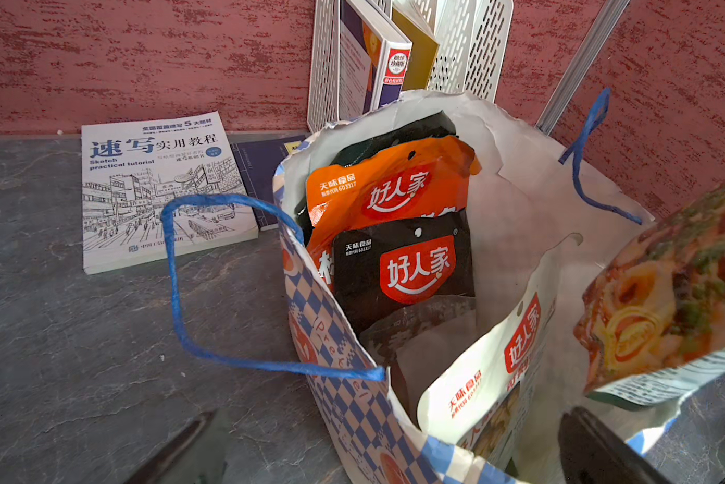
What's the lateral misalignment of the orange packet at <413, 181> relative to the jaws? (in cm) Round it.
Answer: The left/right displacement of the orange packet at <413, 181> relative to the tool tip is 2 centimetres to the right.
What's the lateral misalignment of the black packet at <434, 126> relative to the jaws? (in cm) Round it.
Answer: The left/right displacement of the black packet at <434, 126> relative to the tool tip is 4 centimetres to the right.
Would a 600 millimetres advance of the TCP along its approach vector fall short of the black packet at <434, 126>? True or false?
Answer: False.
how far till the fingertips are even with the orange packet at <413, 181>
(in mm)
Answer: For the fingertips to be even with the orange packet at <413, 181>, the arm must advance 232 millimetres.
